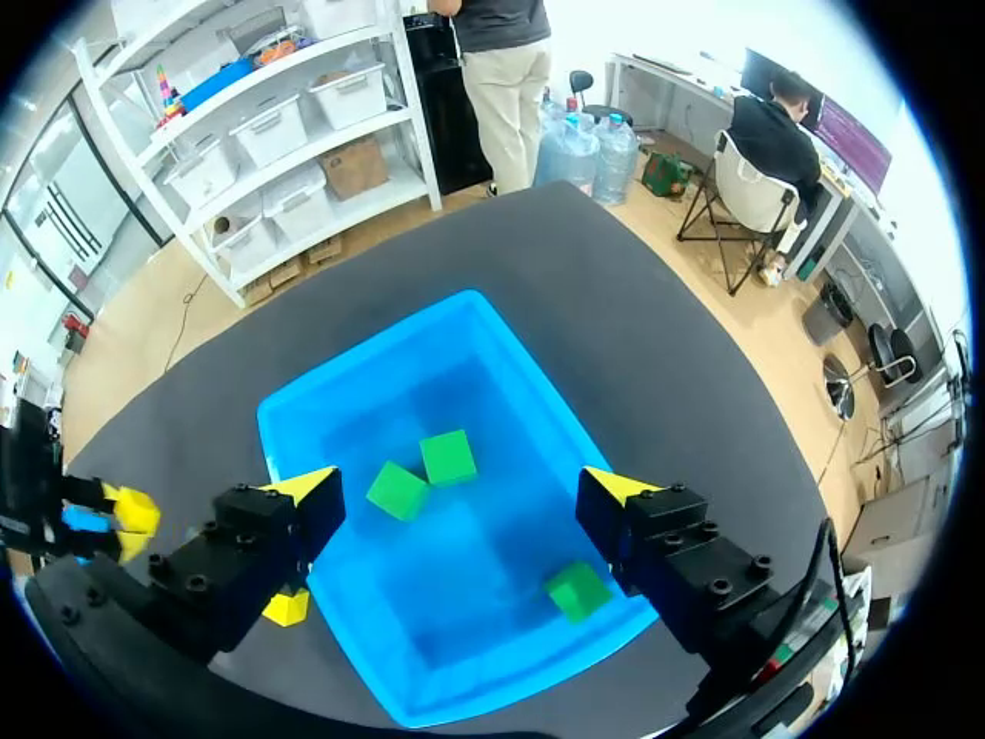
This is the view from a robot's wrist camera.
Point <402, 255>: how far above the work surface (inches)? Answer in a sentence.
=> Its height is 0.0 inches.
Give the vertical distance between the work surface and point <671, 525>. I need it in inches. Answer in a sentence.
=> Its height is 5.6 inches.
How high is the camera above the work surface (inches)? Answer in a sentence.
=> The camera is at 9.2 inches.
